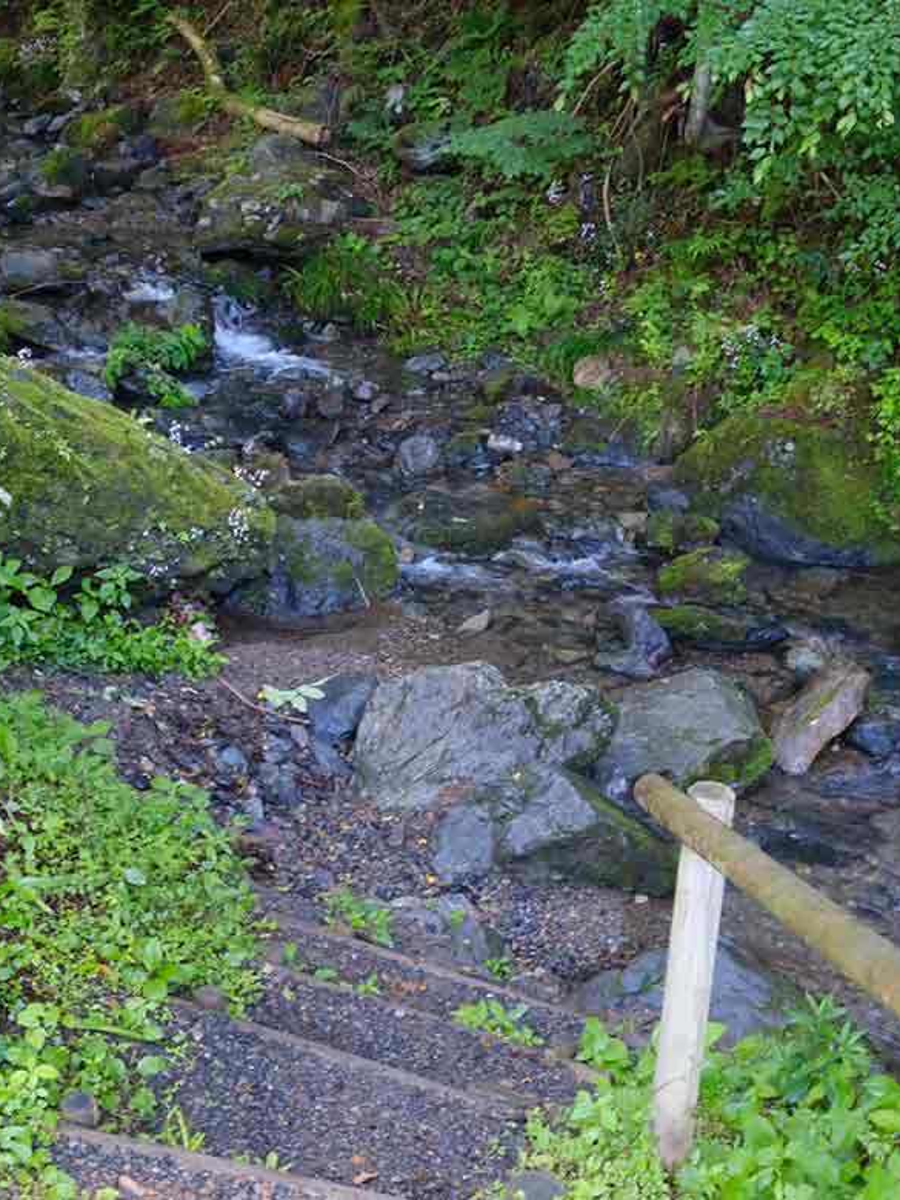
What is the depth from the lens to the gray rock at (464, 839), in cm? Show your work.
Edge pixels: (464, 805), (464, 883)
Real span across the line of sight ≈ 34.1 cm
Span in pixels = 883 − 805 = 78 px
Focal length ≈ 1280 px
Depth = focal length × real span / span in pixels = 1280 × 34.1 / 78 = 559.6 cm
